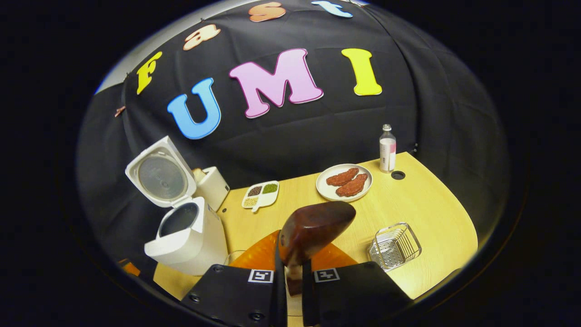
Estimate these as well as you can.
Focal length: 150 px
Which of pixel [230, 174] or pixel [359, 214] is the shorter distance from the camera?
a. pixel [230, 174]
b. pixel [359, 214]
b. pixel [359, 214]
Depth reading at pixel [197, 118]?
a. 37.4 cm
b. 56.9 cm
b. 56.9 cm
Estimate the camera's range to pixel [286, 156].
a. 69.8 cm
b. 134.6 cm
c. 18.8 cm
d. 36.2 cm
a. 69.8 cm
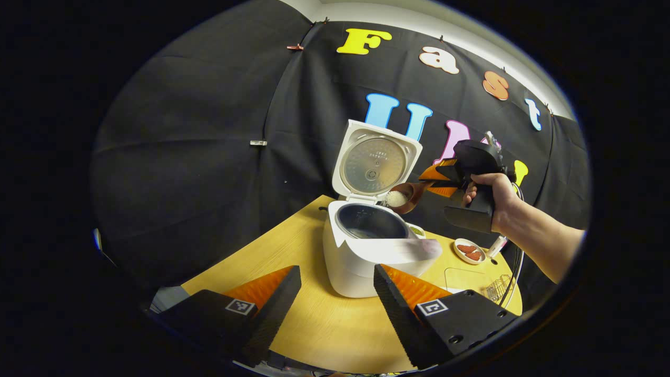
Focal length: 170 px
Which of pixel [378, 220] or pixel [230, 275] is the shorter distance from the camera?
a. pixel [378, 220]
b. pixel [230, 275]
b. pixel [230, 275]
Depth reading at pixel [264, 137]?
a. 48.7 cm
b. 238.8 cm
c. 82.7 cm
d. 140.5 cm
c. 82.7 cm
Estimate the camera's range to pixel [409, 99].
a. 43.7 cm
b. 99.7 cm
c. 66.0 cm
c. 66.0 cm
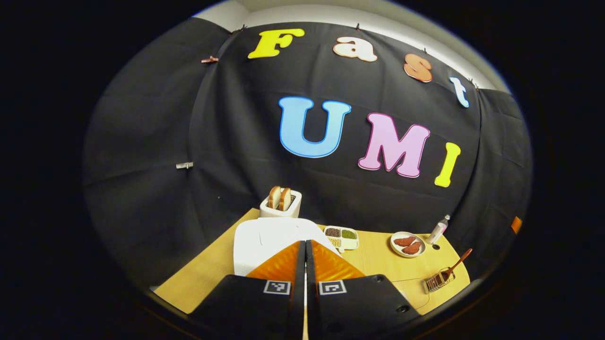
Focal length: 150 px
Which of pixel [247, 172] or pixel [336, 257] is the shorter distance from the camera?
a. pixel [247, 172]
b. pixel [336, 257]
b. pixel [336, 257]
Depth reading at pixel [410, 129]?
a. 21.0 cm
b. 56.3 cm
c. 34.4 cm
b. 56.3 cm
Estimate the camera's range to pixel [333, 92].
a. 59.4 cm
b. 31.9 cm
a. 59.4 cm
